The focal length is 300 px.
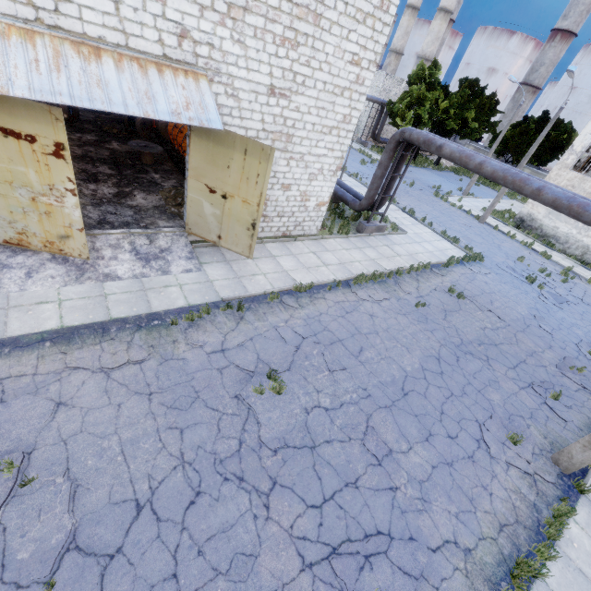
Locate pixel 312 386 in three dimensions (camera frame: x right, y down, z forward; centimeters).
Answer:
(45, 237, 771)

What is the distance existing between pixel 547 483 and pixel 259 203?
35.5ft

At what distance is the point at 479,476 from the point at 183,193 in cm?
1385

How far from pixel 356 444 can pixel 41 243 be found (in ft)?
32.1

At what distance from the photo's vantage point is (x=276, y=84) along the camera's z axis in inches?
368

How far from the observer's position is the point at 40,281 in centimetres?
790

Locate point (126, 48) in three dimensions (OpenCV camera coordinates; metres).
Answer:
(-4.07, -5.93, 7.09)

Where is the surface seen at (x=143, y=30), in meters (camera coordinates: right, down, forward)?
(-3.62, -6.33, 7.04)

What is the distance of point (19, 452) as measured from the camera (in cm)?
497

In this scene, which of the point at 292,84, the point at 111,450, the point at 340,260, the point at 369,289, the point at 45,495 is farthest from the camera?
the point at 340,260

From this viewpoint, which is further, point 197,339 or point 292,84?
point 292,84

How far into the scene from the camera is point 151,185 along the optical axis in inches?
520

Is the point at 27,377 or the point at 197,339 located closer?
the point at 27,377

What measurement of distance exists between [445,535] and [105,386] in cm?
758

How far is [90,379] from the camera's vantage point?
6.32 m

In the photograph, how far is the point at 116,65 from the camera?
685cm

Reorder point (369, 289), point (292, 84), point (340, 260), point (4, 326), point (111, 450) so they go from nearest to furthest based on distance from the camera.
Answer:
point (111, 450), point (4, 326), point (292, 84), point (369, 289), point (340, 260)

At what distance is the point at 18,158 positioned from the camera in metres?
6.73

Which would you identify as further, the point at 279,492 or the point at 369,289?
the point at 369,289

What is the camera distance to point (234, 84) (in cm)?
873

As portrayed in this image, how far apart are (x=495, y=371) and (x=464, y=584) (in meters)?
6.72

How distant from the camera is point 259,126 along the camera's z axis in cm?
991

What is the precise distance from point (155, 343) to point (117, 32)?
736 cm
